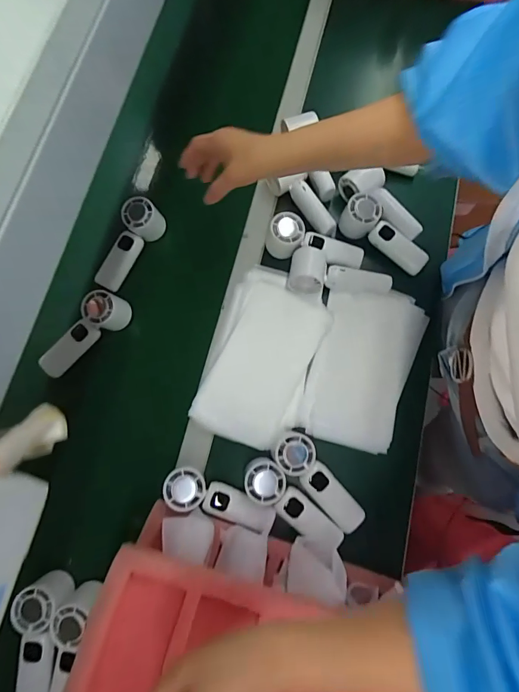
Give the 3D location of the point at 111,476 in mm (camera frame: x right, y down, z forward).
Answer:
(-212, 187, 541)

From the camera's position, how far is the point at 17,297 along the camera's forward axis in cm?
18.5

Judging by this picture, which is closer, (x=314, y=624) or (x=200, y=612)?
(x=314, y=624)

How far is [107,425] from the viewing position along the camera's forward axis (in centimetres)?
56.3

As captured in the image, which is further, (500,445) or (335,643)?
(500,445)

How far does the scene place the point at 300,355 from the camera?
584mm

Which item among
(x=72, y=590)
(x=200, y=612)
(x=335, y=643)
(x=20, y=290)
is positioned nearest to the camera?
(x=20, y=290)

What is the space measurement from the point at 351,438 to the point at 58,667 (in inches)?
18.77

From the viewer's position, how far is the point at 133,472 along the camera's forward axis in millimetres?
549

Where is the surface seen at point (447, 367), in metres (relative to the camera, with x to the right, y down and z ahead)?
(0.227, 0.026, 0.455)

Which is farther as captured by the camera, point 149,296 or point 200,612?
point 149,296

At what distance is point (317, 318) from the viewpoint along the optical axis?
1.933ft

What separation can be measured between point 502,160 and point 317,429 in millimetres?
388

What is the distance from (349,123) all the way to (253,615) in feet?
1.74

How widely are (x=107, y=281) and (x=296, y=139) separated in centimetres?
37.2

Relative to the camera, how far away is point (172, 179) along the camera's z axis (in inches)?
23.95

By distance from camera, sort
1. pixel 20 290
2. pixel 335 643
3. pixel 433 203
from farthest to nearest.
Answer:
pixel 433 203 → pixel 335 643 → pixel 20 290

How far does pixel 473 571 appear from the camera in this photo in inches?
11.30

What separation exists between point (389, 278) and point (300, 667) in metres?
0.49

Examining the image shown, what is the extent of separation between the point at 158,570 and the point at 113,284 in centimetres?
42.0

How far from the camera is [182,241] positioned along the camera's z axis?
641mm

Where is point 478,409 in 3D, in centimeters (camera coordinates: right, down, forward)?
(23.8, 6.9, 41.0)

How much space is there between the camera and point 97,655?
0.41m
